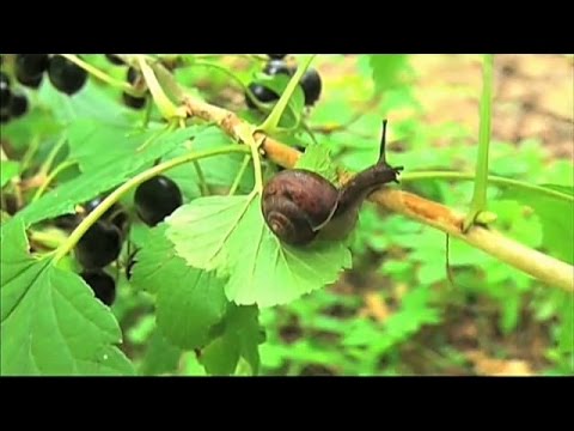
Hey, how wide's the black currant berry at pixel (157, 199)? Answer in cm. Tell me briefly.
About 1.0 cm across.
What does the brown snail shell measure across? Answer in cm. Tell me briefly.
1.5 cm, roughly.
